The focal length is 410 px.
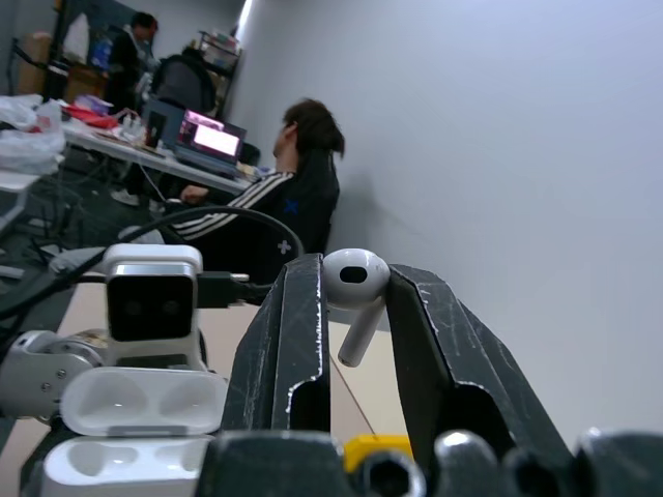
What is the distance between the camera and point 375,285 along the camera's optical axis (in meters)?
0.098

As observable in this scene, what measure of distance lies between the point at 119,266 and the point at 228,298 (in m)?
0.058

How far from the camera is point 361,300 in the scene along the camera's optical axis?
0.099 metres

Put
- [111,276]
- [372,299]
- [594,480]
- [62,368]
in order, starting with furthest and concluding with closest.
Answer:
[62,368], [111,276], [372,299], [594,480]

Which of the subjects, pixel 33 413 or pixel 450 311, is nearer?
pixel 450 311

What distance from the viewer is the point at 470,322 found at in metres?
0.070

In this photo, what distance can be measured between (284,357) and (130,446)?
91 mm

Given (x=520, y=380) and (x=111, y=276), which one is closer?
(x=520, y=380)

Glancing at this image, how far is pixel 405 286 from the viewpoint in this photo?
8.4cm

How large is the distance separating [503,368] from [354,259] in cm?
4.4

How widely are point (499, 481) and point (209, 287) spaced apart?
0.192 meters

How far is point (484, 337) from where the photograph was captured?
0.221 feet

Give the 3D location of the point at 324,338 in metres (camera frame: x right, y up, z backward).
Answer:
(0.000, -0.015, -0.065)

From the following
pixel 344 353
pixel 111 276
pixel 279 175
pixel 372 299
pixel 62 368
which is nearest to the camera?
pixel 372 299

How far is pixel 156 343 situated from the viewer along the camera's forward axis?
210 millimetres

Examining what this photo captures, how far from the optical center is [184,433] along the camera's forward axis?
0.133m

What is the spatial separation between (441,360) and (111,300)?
17.8 cm

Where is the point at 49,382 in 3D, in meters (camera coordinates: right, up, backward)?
(-0.185, -0.091, -0.269)

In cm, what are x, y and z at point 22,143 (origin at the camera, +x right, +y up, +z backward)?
(-94.8, 32.1, -126.1)

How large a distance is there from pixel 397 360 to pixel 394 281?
0.060 feet

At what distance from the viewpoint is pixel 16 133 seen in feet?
4.181

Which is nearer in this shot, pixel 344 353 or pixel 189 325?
pixel 344 353

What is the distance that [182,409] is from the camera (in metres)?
0.136
